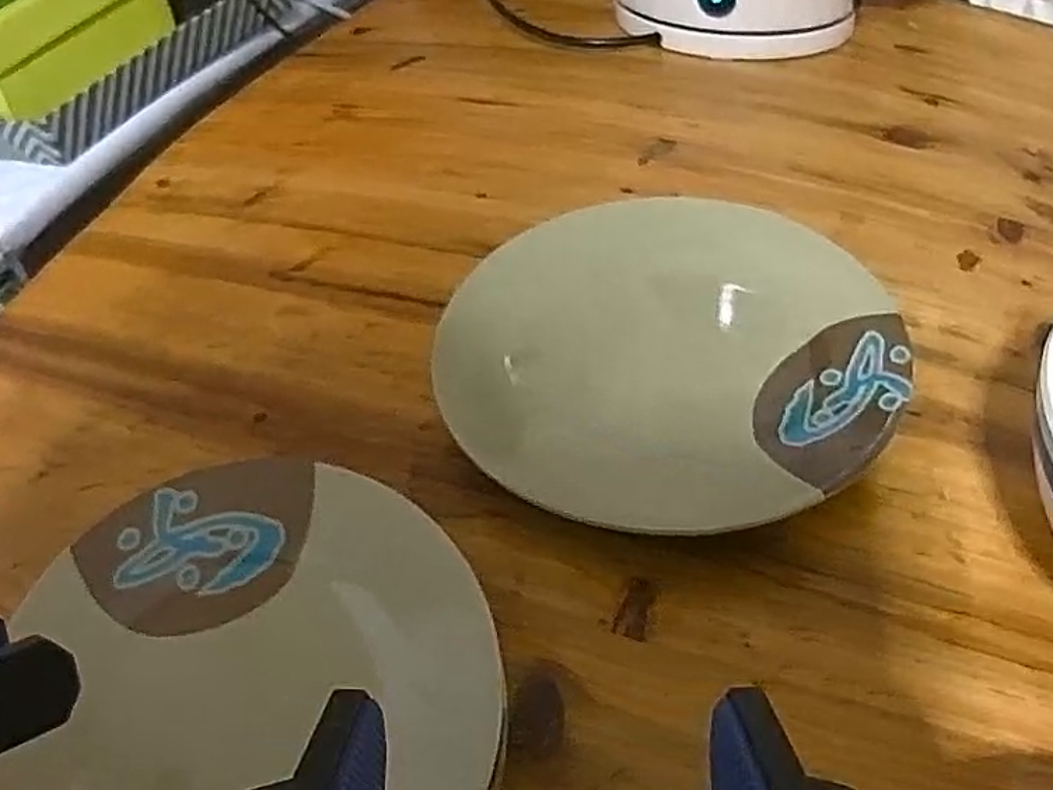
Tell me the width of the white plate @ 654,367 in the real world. Around 14.8 centimeters, I'd say.
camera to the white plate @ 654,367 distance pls 27.0 centimeters.
